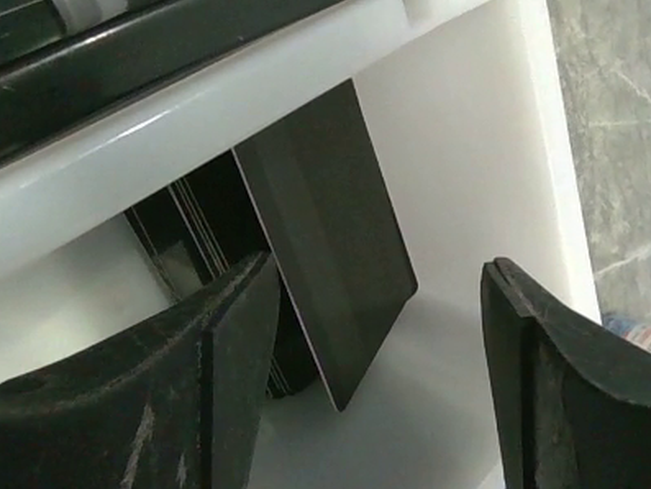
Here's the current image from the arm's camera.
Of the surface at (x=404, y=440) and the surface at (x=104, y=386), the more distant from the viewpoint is the surface at (x=404, y=440).
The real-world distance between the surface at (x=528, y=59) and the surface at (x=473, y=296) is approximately 0.082 m.
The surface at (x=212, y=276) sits 0.169 m from the camera.
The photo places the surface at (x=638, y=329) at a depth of 0.309 m.
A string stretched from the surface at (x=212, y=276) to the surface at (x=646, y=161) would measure 0.252 m.
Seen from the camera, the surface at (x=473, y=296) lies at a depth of 0.190 m.
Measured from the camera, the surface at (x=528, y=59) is 0.128 m away.
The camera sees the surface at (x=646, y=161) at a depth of 0.318 m.
